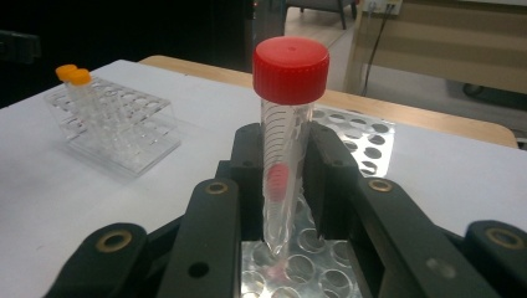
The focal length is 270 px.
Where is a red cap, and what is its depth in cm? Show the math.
Location: (290, 58)
Endpoints: (254, 70), (327, 70)
Span in pixels = 327 - 254 = 73 px
Actual span: about 1.8 cm
Depth = focal length * actual span / span in pixels = 270 * 1.8 / 73 = 6.7 cm
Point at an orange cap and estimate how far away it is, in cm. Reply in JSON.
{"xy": [66, 68], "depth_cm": 30.8}
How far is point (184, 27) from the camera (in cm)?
125.2
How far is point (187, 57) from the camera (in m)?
1.33
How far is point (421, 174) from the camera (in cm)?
34.4
